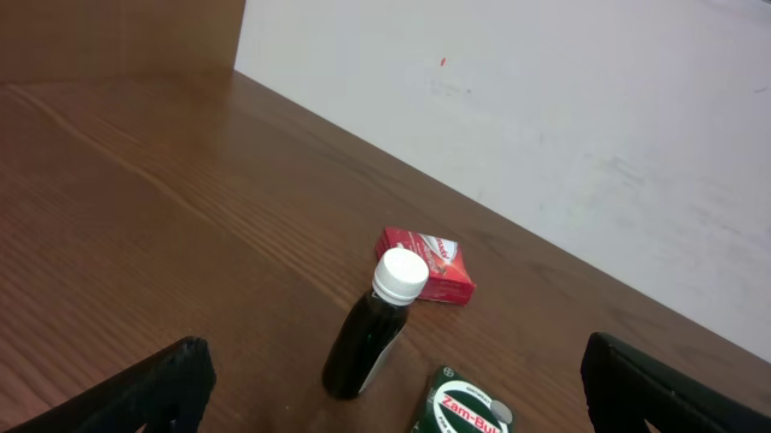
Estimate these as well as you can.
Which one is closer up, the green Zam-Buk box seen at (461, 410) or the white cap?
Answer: the white cap
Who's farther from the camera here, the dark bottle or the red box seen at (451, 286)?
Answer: the red box
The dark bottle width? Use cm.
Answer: about 3.1 centimeters
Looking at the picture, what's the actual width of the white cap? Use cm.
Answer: about 2.9 centimeters
